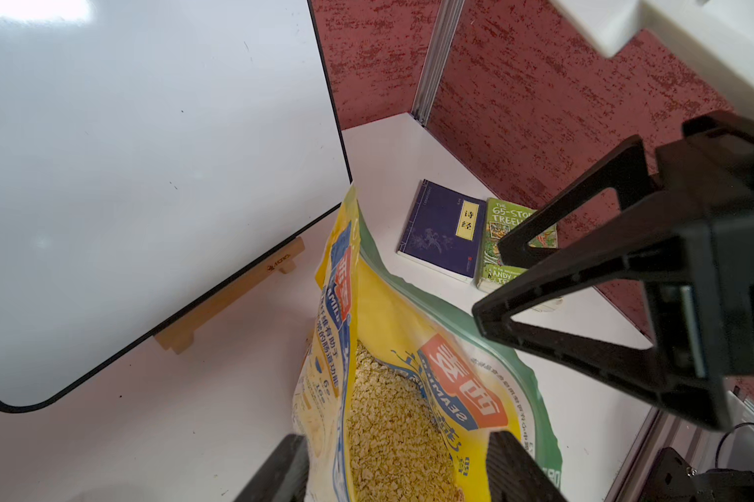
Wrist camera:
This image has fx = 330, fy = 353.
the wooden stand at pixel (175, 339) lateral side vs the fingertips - left
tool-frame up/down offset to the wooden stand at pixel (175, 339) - down by 142mm
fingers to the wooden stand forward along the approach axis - 217mm
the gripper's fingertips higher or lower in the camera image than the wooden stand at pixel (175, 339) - lower
